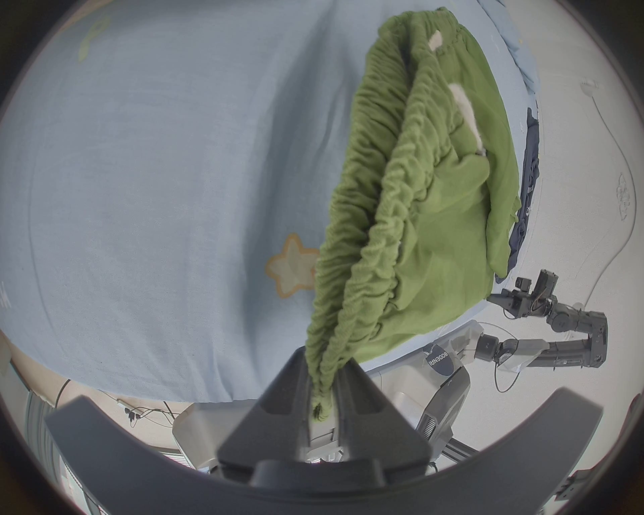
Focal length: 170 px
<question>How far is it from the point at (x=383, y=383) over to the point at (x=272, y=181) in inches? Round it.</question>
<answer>11 inches</answer>
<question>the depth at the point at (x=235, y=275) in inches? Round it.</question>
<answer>3 inches</answer>
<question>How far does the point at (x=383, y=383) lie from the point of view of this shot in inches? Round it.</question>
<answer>8 inches</answer>
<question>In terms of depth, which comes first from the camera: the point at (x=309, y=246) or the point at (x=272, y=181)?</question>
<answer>the point at (x=272, y=181)</answer>
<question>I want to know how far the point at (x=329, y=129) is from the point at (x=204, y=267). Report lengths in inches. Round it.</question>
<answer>4 inches</answer>
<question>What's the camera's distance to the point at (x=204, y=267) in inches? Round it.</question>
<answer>3 inches</answer>
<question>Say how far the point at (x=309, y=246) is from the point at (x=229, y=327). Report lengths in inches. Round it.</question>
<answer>3 inches</answer>
